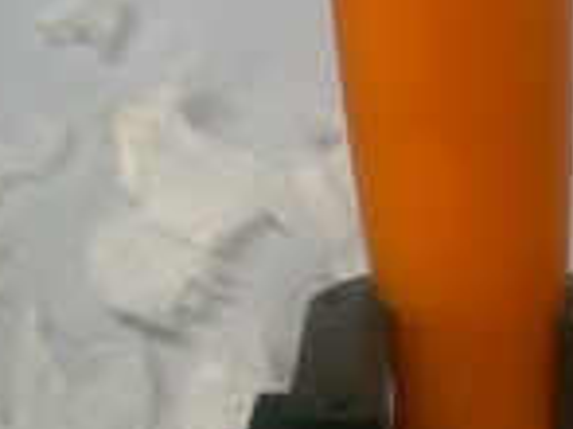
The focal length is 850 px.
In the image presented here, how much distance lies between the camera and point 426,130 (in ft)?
0.283

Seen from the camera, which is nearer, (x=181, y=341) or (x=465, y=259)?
(x=465, y=259)

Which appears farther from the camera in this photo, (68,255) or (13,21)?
(13,21)

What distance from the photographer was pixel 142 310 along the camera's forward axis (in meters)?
0.257

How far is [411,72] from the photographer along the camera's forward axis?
8.6cm

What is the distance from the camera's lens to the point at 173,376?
0.815 feet

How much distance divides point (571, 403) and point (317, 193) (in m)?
0.156

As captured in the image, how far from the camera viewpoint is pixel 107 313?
0.906ft

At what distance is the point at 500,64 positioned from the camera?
8.4 cm

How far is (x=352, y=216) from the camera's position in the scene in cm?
23.1

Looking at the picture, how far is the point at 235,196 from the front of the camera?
10.36 inches

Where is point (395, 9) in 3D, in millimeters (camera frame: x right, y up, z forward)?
(11, 20, 85)

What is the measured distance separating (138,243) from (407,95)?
19.1 cm

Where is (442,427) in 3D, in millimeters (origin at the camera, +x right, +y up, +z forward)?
(18, -24, 93)

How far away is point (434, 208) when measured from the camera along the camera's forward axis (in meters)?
0.088

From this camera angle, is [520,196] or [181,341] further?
[181,341]

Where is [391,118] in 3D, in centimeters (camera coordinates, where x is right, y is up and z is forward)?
(1.1, 1.0, 8.8)

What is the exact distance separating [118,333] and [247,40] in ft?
0.357

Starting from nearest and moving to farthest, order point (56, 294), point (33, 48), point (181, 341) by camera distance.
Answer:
point (181, 341), point (56, 294), point (33, 48)

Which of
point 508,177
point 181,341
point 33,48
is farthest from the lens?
point 33,48

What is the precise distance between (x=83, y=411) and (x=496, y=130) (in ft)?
0.676

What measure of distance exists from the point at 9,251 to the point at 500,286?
0.855 ft

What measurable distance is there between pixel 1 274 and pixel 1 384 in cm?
4.4
